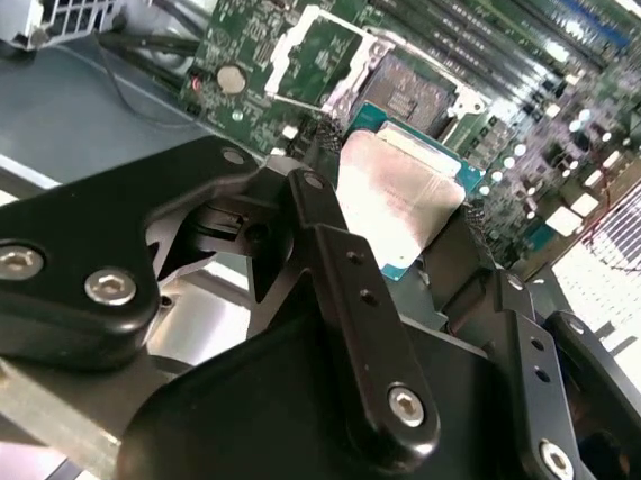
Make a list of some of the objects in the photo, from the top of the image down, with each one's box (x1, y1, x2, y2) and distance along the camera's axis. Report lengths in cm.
- black cable: [99, 31, 200, 57], 32.4 cm
- black cable: [110, 48, 183, 96], 33.9 cm

